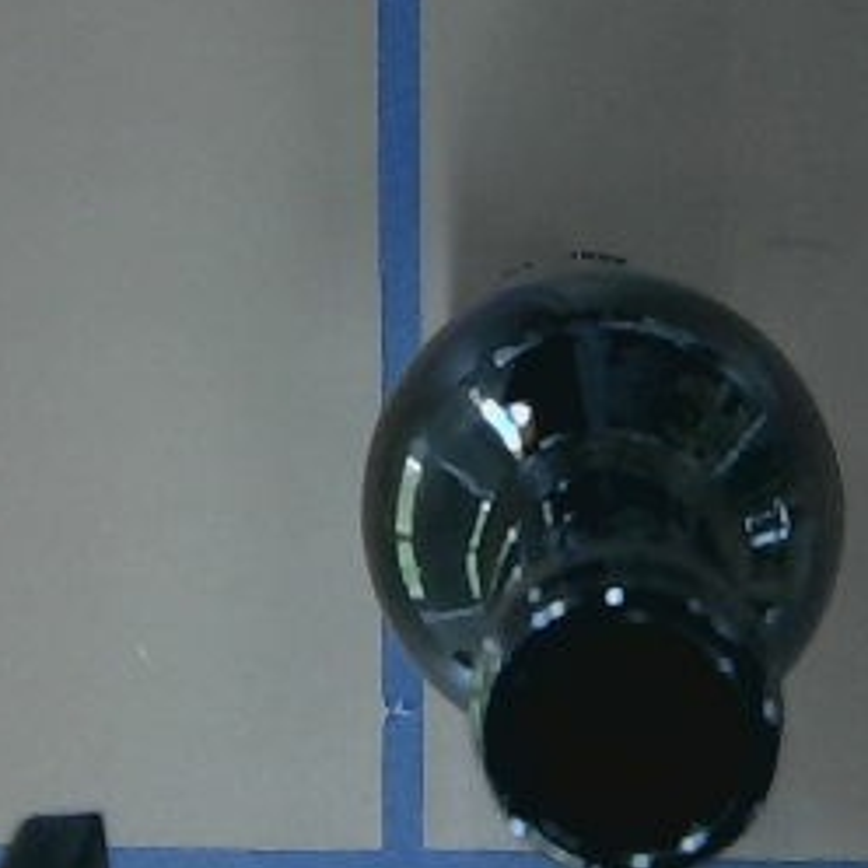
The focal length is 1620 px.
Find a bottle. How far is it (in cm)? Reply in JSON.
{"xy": [642, 582], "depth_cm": 14.6}
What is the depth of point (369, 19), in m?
0.39
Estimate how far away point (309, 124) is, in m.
0.39
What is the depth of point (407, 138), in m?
0.39
